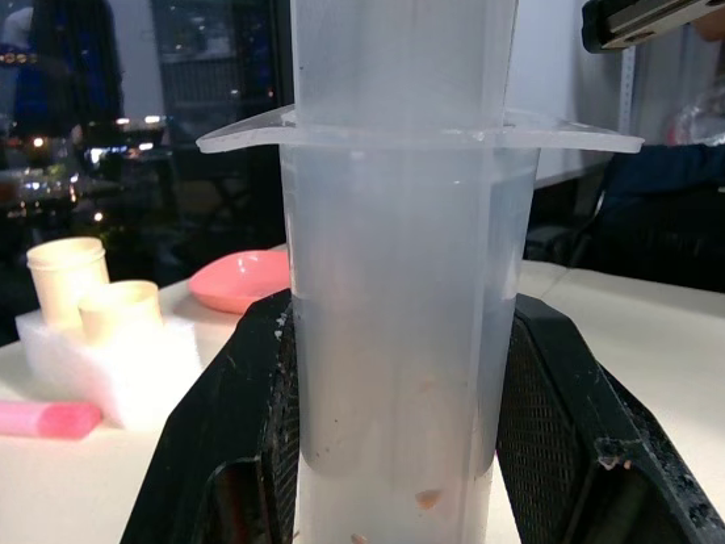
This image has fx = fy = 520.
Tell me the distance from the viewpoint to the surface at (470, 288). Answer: The distance from the camera to the surface at (470, 288) comes out to 7.3 cm.
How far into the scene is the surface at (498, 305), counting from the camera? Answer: From the look of it, the surface at (498, 305) is 7.7 cm from the camera.
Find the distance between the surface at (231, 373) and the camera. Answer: The surface at (231, 373) lies at roughly 7.1 cm from the camera.
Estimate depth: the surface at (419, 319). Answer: In this image, the depth of the surface at (419, 319) is roughly 7.3 cm.
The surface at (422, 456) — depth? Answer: From where the picture was taken, the surface at (422, 456) is about 8.0 cm away.
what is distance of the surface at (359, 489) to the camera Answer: The range from the camera to the surface at (359, 489) is 8.4 cm.
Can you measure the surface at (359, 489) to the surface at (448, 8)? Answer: Between the surface at (359, 489) and the surface at (448, 8), the distance is 7.2 cm.
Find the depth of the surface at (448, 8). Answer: The surface at (448, 8) is at a depth of 6.4 cm.
